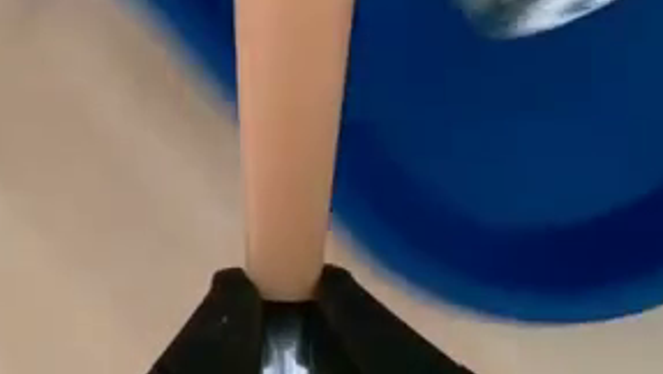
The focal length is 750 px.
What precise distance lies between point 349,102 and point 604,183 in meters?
0.073

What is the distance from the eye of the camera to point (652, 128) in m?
0.211

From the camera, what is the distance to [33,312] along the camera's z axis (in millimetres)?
250

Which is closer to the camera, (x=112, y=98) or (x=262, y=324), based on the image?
(x=262, y=324)

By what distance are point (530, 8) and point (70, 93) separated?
5.37 inches

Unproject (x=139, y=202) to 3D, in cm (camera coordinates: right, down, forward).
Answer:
(-6.2, 0.5, 23.4)

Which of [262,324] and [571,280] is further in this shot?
[571,280]

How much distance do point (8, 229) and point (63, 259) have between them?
22 millimetres

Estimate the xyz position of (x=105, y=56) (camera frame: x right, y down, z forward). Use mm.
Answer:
(-70, -40, 222)

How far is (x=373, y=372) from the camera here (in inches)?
2.94

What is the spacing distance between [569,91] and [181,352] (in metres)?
0.164

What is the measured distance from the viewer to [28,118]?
230 millimetres

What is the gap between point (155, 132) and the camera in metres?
0.228

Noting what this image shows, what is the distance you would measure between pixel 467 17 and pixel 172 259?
116 mm

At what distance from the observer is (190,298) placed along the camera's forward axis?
242 millimetres

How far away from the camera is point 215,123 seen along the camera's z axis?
22.5cm

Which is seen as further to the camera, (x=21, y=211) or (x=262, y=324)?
(x=21, y=211)

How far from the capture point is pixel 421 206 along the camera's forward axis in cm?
22.1

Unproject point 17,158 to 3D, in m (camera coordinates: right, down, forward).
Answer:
(-0.103, -0.009, 0.234)

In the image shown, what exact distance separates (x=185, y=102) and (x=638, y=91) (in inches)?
4.94

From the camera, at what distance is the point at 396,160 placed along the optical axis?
22.0 cm
